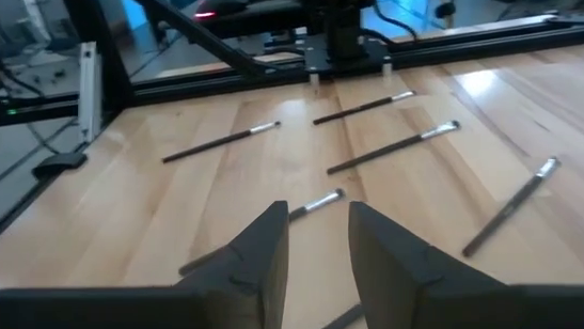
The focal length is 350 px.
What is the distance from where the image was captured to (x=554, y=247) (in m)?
0.218

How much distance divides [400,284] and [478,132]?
31.8 centimetres

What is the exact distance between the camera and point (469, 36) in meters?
0.535

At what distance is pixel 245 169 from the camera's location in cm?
34.5

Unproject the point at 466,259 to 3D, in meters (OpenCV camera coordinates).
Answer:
(0.110, 0.060, 0.221)

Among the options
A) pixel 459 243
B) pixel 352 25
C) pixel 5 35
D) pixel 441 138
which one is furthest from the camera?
pixel 5 35

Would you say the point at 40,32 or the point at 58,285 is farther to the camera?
the point at 40,32

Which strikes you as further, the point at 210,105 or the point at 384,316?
the point at 210,105

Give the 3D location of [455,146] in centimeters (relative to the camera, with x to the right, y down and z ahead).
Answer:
(15.3, -1.7, 32.4)

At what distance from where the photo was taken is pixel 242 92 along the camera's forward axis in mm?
523

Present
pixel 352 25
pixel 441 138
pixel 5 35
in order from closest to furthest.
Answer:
pixel 441 138 < pixel 352 25 < pixel 5 35

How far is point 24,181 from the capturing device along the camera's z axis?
401mm

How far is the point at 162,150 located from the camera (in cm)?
40.7

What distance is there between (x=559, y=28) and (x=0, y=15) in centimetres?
461.2

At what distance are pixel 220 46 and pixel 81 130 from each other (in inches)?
8.86

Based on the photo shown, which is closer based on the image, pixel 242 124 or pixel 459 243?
pixel 459 243

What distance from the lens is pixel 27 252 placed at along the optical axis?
28.9 centimetres

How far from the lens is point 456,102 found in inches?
15.70

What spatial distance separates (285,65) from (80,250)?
370 mm

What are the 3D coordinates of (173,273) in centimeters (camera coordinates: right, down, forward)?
(-8.4, 7.7, 24.6)

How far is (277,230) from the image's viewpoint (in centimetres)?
8.2

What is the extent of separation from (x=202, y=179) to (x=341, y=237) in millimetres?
156

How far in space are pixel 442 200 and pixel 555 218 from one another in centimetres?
7.2
